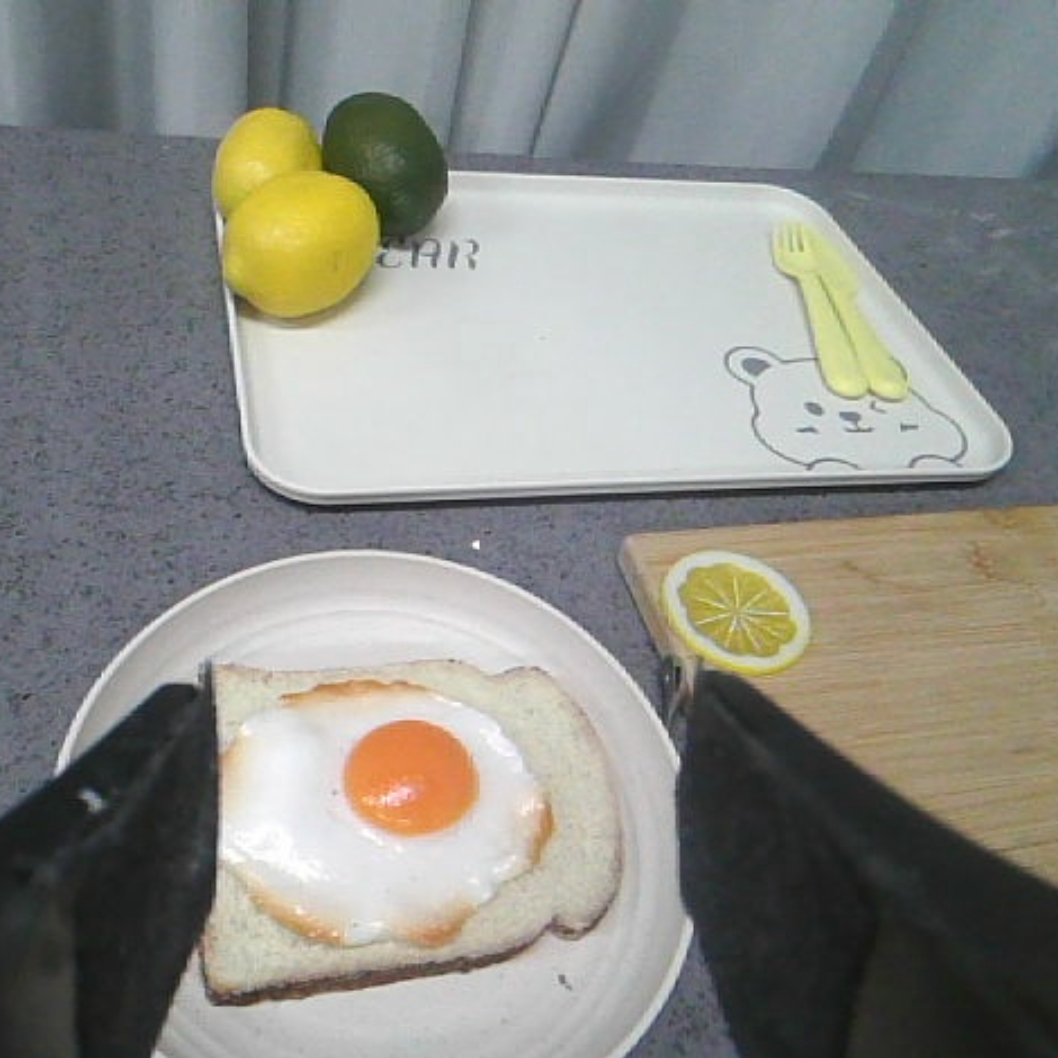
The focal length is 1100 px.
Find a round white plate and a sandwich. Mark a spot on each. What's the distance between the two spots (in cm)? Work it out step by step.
Round white plate: at (397, 588), depth ≈ 41.0 cm
Sandwich: at (397, 811), depth ≈ 33.7 cm
Offset in the image plane ≈ 6.1 cm
Depth offset = 41.0 − 33.7 = 7.3 cm
Total distance = √(offset in the image plane² + depth offset²) = √(6.1² + 7.3²) = 9.5 cm
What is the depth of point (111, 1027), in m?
0.086
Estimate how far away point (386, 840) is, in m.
0.331
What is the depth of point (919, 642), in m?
0.434
